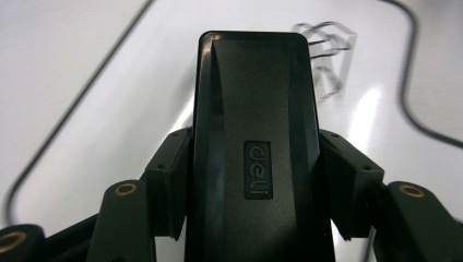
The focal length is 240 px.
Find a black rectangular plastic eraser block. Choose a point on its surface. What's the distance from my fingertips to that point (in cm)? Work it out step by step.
Where the fingertips would meet: pixel (253, 144), depth ~ 11.2 cm
Black rectangular plastic eraser block: pixel (258, 218), depth ~ 7.0 cm
Forward = object depth - fingertip depth = 7.0 - 11.2 = -4.2 cm
Right of the fingertips ~ -0.2 cm
Down from the fingertips ~ 2.0 cm
Straight-line distance = sqrt(forward**2 + right**2 + down**2) = sqrt((-4.2)**2 + (-0.2)**2 + 2.0**2) = 4.7 cm
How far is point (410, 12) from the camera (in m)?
0.147
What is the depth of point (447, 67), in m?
0.135
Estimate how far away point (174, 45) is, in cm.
14.0
